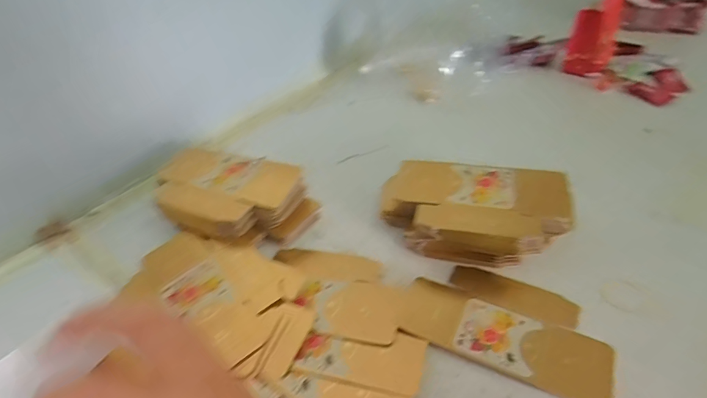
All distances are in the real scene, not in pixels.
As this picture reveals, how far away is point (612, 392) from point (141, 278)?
0.470 meters

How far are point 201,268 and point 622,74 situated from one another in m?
0.774

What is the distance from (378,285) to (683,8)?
36.60 inches

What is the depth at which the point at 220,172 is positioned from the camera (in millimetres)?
545

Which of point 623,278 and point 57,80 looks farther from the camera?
point 57,80

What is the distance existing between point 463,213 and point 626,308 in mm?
180

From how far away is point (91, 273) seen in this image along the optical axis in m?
0.509

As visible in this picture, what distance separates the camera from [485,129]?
29.04 inches

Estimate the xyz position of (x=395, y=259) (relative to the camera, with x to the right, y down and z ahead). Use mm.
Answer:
(47, 68, 487)

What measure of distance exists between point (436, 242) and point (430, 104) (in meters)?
0.356

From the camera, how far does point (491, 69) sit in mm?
731

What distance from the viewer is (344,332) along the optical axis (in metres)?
0.412

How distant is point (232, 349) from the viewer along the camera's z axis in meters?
0.403

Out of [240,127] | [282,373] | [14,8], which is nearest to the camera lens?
[282,373]

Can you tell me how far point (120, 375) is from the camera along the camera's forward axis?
0.185 meters

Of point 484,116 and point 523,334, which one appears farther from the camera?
point 484,116

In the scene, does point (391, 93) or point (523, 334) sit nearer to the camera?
point (523, 334)

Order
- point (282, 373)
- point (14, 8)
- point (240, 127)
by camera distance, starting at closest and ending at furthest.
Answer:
point (282, 373)
point (14, 8)
point (240, 127)

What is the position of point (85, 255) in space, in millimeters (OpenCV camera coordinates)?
(-323, 68, 525)

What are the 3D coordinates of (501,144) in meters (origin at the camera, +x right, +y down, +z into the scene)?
(0.272, -0.100, 0.800)

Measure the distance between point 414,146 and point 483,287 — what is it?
0.392 meters

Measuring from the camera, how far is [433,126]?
0.770 metres

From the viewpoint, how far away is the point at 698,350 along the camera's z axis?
38.5 cm
